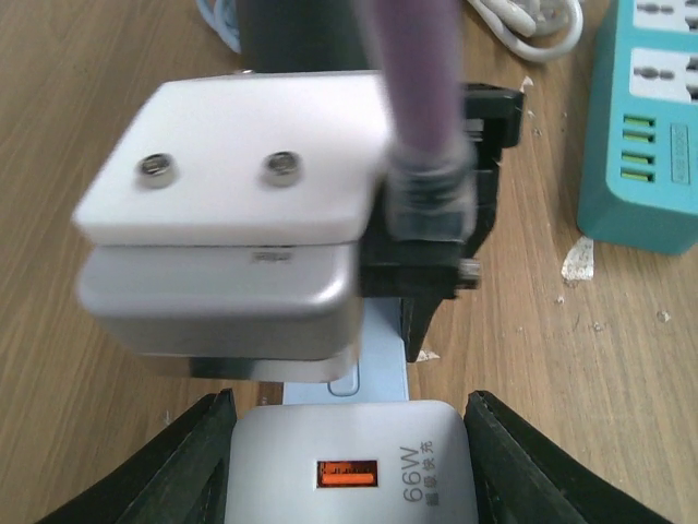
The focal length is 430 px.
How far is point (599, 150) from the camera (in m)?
0.20
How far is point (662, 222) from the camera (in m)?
0.17
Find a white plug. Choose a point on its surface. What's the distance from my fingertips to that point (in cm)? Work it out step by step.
Where the fingertips would meet: at (350, 420), depth ~ 9.5 cm
White plug: at (354, 480), depth ~ 8.1 cm
Forward = object depth - fingertip depth = 8.1 - 9.5 = -1.4 cm
Right of the fingertips ~ 0.1 cm
Down from the fingertips ~ 0.7 cm
Distance = sqrt(forward**2 + right**2 + down**2) = sqrt((-1.4)**2 + 0.1**2 + 0.7**2) = 1.6 cm
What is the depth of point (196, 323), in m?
0.06
